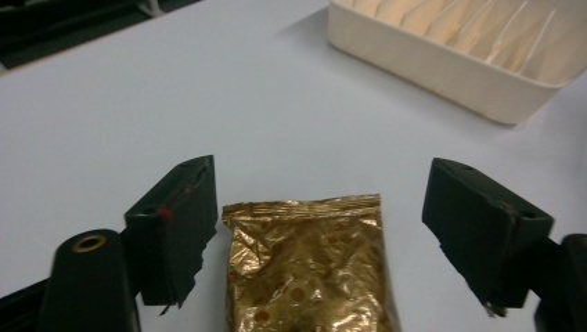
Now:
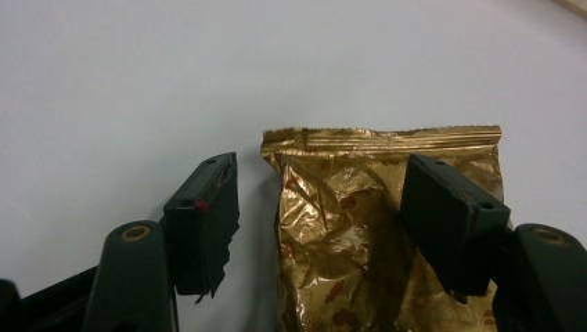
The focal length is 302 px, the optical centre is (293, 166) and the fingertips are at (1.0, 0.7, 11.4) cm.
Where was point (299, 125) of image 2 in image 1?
[247, 201]
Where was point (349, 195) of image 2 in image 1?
[278, 244]
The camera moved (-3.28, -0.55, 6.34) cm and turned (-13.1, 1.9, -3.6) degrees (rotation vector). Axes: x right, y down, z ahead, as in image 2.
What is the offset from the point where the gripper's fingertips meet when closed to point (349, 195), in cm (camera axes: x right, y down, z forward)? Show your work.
Same point in image 1: (278, 244)
Lens distortion: small
Without the rotation = (278, 244) rotated by (13.1, -1.9, 3.6) degrees = (266, 172)
Shift in x = 266 - 349 = -83 px
Pixels from centre = 266 - 293 = -27 px
Depth = (focal length * move right - pixels from centre * move ahead) / shift = (302 * (-3.28) - (-27) * 6.34) / (-83) = (-990.56 - (-171.18)) / (-83) = -819.38 / (-83) = 9.9 cm
Right of the camera = (x - centre x) * depth / focal length = (349 - 293) * 9.9 / 302 = 1.8 cm
Down from the camera = (y - centre y) * depth / focal length = (195 - 166) * 9.9 / 302 = 1.0 cm
Offset = (right, down, depth) - fingertips = (1.8, 1.0, 9.9) - (1.0, 0.7, 11.4) = (0.8, 0.3, -1.5) cm
If I closed now, would that point be between the fingertips? yes
